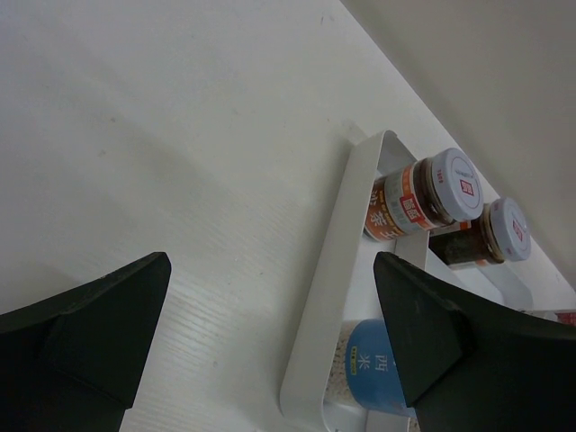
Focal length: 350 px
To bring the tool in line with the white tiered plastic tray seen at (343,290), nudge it right.
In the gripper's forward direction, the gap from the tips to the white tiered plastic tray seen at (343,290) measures 37 mm.
